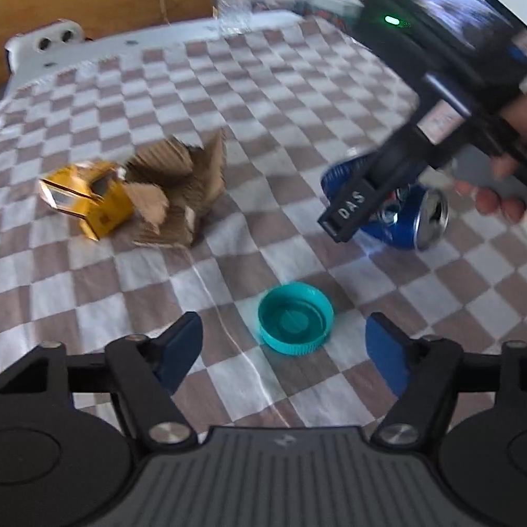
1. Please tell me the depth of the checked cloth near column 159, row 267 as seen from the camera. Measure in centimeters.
roughly 28.6 cm
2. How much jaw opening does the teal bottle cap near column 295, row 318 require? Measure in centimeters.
roughly 5.0 cm
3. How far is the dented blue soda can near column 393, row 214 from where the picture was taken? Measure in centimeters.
roughly 28.9 cm
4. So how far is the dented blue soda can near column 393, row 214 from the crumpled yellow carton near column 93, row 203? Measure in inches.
roughly 9.7 in
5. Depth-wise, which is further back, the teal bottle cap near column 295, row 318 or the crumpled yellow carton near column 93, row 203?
the crumpled yellow carton
